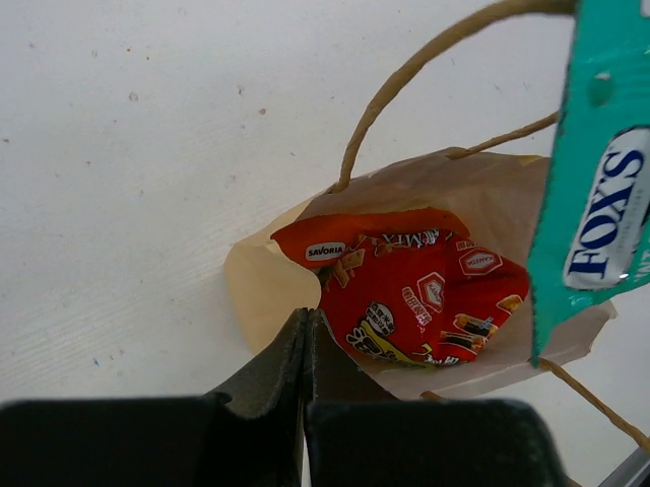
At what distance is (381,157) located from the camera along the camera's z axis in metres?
0.390

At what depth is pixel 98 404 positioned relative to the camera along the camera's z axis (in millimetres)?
33

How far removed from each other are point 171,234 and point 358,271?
196 mm

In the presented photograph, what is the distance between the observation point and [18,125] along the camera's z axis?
0.985 feet

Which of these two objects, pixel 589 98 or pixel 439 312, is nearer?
pixel 589 98

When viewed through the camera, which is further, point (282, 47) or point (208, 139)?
point (282, 47)

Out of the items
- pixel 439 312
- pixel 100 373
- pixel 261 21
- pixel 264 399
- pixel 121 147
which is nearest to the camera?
pixel 264 399

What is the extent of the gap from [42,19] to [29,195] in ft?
0.476

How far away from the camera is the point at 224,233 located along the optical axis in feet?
1.100

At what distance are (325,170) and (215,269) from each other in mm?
134

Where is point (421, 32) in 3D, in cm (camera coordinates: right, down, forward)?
(9.8, -23.3, 42.7)

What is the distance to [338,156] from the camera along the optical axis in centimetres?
37.6

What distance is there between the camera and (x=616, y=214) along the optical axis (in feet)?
0.302

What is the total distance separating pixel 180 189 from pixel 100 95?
0.324 ft

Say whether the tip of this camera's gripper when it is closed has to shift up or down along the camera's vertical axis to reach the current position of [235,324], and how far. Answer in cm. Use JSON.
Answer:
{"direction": "down", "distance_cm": 4.0}

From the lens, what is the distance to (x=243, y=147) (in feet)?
1.149

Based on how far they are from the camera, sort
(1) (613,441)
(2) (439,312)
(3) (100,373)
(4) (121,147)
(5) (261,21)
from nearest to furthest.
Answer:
(2) (439,312)
(3) (100,373)
(4) (121,147)
(5) (261,21)
(1) (613,441)

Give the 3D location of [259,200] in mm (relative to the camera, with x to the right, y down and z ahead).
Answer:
(-63, -41, 348)

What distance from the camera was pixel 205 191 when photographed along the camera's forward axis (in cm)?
33.5

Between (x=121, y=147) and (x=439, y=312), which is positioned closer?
(x=439, y=312)

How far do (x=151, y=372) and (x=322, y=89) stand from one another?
0.958 ft

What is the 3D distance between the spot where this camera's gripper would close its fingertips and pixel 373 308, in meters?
0.045

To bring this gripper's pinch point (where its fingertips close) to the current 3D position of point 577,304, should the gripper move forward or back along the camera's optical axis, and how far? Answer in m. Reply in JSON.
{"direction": "back", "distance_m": 0.044}

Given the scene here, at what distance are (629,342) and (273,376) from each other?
0.521 metres

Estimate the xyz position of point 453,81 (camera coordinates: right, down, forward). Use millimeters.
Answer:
(133, -181, 430)

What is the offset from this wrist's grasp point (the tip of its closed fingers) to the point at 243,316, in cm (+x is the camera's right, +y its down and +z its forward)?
(-6.3, 3.1, 17.0)

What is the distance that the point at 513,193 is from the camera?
18.6cm
